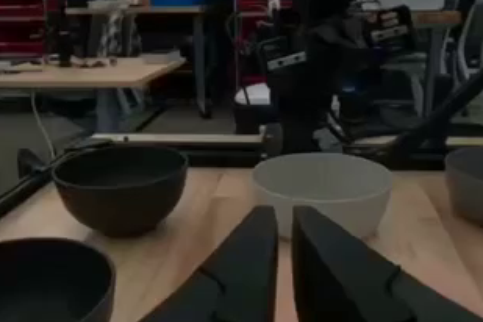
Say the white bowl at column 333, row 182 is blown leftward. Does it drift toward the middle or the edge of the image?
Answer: The middle.
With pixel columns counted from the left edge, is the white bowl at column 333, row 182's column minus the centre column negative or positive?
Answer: Positive.
